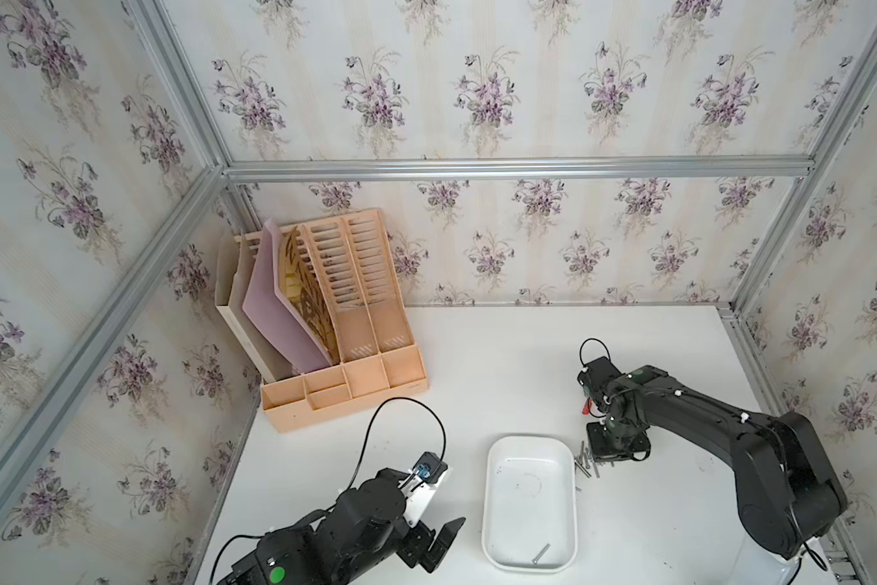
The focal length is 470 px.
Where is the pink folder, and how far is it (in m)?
(297, 346), 0.935 m
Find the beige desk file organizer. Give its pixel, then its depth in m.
(342, 272), 1.120 m
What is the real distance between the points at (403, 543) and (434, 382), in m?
0.515
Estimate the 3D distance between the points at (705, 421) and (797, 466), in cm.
10.7
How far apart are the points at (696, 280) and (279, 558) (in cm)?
112.2
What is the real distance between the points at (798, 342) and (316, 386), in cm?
106.4
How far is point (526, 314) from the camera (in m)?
1.260
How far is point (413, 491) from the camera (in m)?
0.591
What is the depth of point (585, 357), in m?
0.799
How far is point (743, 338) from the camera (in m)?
1.216
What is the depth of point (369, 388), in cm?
101.5
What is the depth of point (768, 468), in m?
0.485
